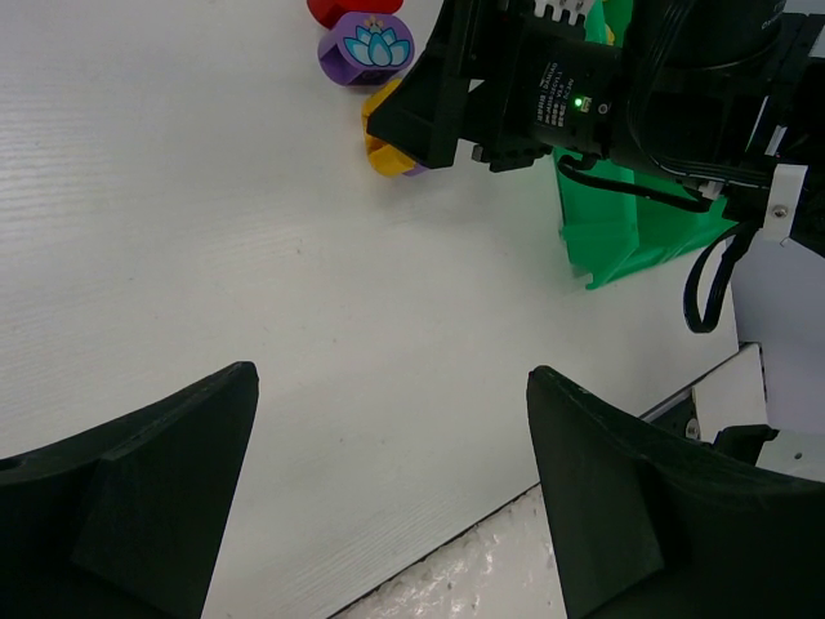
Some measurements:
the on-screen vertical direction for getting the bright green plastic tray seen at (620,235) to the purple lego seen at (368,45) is up
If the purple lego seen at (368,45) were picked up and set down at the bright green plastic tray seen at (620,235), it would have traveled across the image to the right.
